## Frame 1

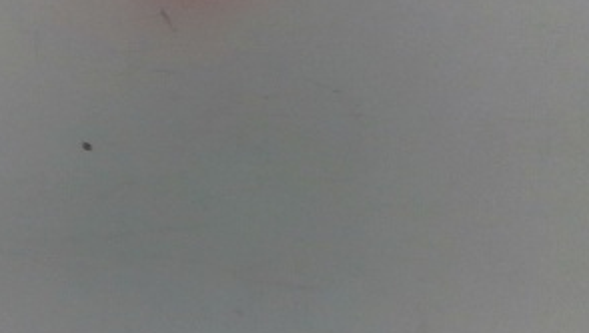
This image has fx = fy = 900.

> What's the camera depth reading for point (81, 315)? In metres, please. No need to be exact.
0.35 meters
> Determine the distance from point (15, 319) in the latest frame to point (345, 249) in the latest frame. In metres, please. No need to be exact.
0.13 meters
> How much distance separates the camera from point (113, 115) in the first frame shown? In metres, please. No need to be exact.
0.35 meters
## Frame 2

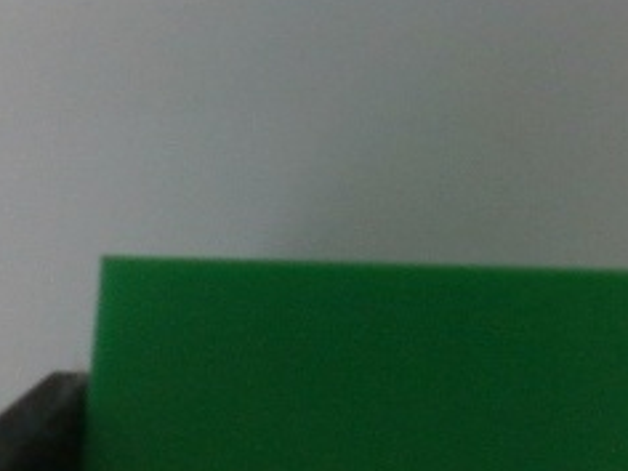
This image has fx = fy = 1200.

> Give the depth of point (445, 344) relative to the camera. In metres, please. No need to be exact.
0.11 meters
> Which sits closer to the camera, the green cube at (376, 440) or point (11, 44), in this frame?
the green cube at (376, 440)
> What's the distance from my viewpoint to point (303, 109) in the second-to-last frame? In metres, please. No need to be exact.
0.35 meters
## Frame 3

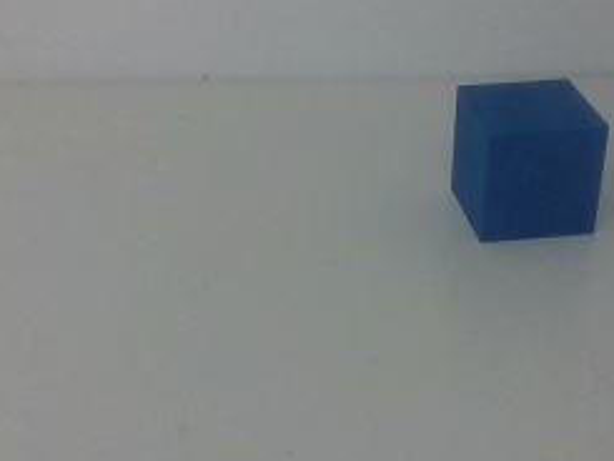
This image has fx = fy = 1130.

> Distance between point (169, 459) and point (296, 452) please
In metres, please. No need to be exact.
0.04 meters
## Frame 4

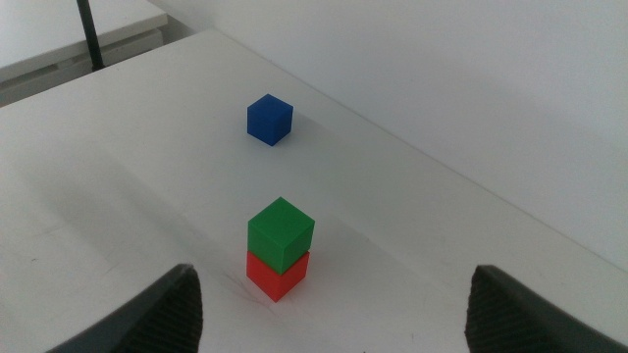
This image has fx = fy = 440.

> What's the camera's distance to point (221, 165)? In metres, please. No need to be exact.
0.66 meters
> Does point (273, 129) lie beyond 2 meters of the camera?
no
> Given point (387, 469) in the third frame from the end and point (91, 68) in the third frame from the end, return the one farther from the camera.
point (91, 68) in the third frame from the end
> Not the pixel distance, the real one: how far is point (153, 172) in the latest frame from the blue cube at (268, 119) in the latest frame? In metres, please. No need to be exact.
0.18 meters
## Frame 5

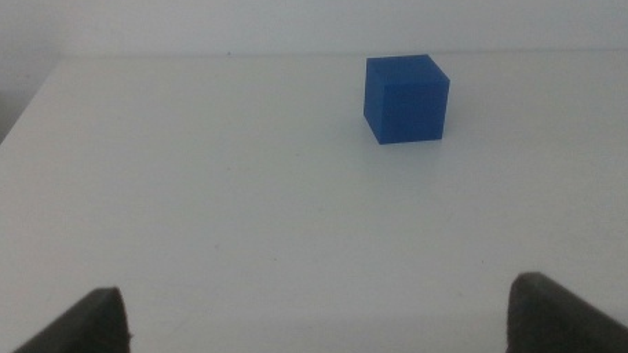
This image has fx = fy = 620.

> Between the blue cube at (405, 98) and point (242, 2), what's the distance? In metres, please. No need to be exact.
0.22 meters
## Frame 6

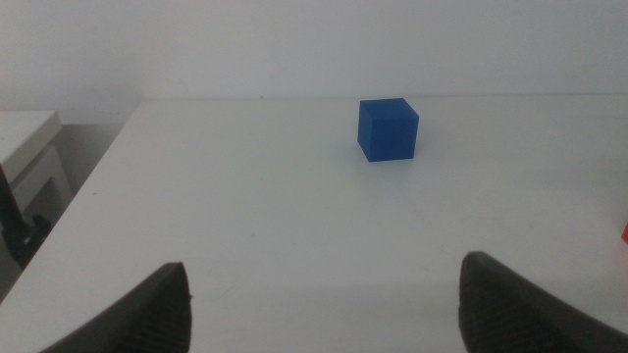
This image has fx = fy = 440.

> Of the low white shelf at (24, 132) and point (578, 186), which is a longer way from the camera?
the low white shelf at (24, 132)
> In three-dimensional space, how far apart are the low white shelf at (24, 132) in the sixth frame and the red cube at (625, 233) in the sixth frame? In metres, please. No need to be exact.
0.64 meters
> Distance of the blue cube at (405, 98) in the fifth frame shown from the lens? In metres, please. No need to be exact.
0.46 meters
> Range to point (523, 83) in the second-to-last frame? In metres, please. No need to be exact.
0.58 meters
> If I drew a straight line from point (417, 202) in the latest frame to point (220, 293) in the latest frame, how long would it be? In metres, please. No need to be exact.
0.20 meters
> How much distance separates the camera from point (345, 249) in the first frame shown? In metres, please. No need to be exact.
0.34 meters
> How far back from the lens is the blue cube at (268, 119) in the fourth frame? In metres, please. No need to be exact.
0.67 meters
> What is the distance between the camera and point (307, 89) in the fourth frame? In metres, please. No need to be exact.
0.82 meters
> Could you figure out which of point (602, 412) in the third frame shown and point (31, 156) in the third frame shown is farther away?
point (31, 156) in the third frame shown
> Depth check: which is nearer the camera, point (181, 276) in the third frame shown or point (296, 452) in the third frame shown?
point (296, 452) in the third frame shown
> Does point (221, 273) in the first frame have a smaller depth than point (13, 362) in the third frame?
yes
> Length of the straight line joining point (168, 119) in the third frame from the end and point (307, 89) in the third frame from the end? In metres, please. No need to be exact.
0.26 meters
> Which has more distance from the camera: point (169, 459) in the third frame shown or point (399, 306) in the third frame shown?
point (399, 306) in the third frame shown
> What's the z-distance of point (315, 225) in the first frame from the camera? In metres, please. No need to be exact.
0.34 meters
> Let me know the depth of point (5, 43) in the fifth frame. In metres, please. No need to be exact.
0.61 meters
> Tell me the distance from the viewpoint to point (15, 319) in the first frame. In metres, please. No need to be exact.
0.35 meters
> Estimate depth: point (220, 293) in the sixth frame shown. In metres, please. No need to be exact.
0.32 meters
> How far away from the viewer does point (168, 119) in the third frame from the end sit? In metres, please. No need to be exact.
0.72 meters
